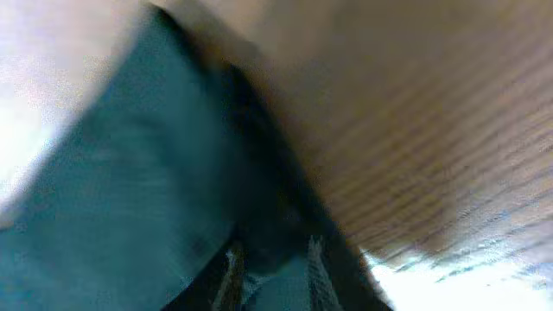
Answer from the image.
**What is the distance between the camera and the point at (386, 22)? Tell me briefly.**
From the viewpoint of this photo, the point at (386, 22) is 8.8 centimetres away.

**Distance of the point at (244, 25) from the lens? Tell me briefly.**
The point at (244, 25) is at a depth of 10.7 centimetres.

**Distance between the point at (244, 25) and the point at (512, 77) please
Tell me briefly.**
Between the point at (244, 25) and the point at (512, 77), the distance is 8.8 centimetres.

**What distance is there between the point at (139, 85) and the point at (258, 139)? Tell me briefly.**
Measured in 3D, the distance from the point at (139, 85) to the point at (258, 139) is 6.7 centimetres.

